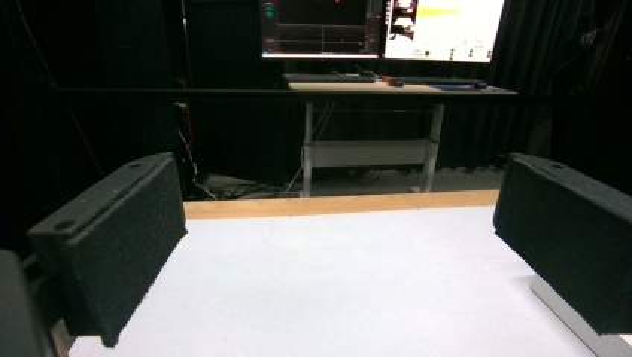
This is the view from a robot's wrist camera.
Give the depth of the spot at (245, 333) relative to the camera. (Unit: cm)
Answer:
27cm.
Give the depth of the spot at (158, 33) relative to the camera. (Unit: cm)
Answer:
135cm.
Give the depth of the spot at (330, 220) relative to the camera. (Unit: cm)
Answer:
46cm.
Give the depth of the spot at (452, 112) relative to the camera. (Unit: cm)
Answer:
257cm.
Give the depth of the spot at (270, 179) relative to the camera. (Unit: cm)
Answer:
223cm.
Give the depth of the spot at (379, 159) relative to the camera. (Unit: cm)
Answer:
205cm.
